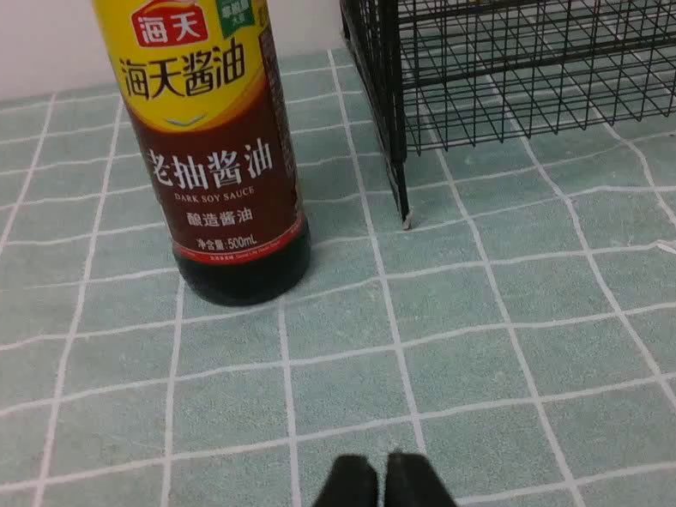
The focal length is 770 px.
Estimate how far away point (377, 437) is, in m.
0.286
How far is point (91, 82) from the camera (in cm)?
52.6
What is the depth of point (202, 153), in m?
0.288
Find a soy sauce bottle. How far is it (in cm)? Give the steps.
Pixel: (214, 171)
Opposite edges: (143, 157), (289, 131)
Size in pixels = √((289 − 143)² + (157 − 131)²) = 148 px
Real size ≈ 5.7 cm
Distance = focal length × real size / size in pixels = 770 × 5.7 / 148 = 29.7 cm
